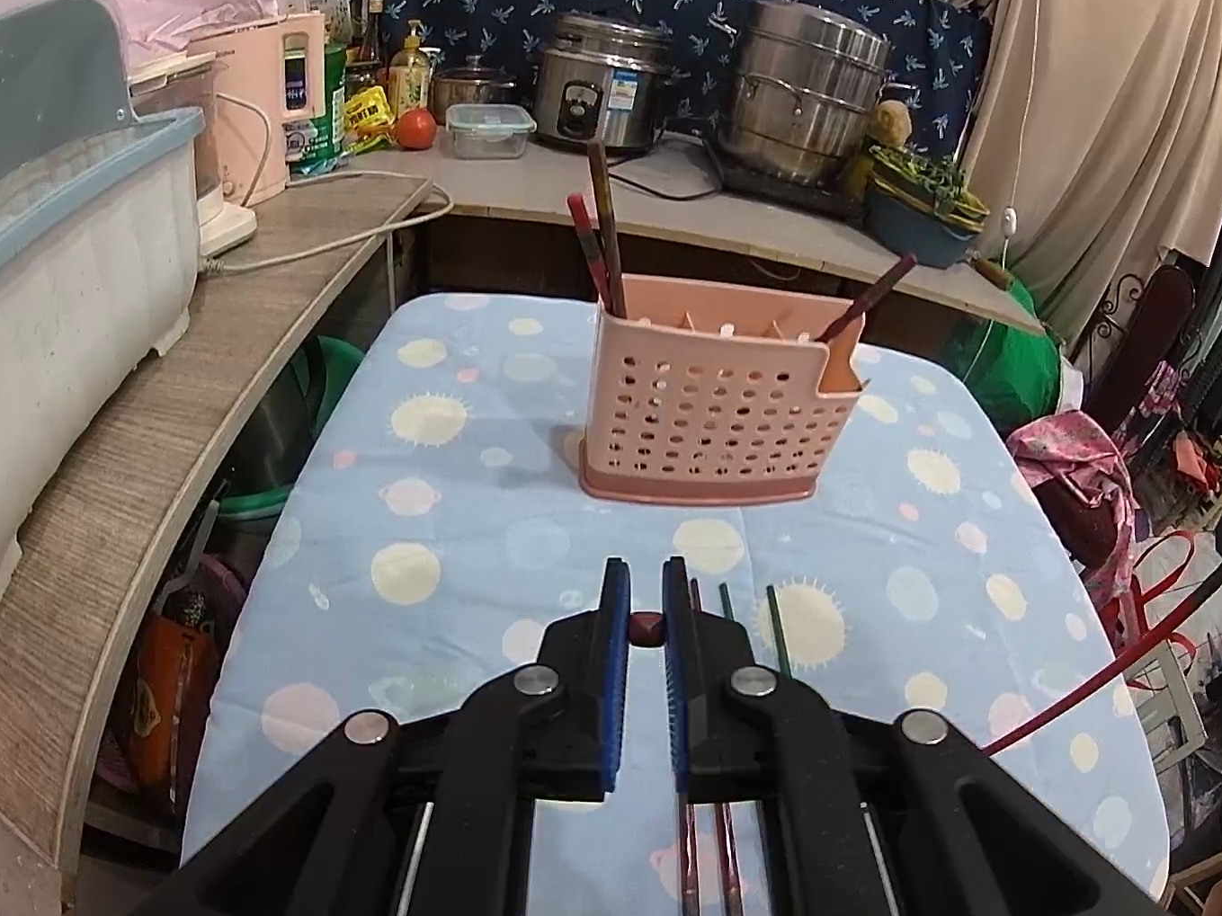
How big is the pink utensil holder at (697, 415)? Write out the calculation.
Actual size: about 15.6 cm
Opposite edges: (711, 504), (735, 285)
Size in pixels = sqrt((735 - 711)^2 + (504 - 285)^2) = 220 px
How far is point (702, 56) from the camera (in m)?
1.02
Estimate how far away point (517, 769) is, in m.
0.06
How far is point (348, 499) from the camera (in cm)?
34.3
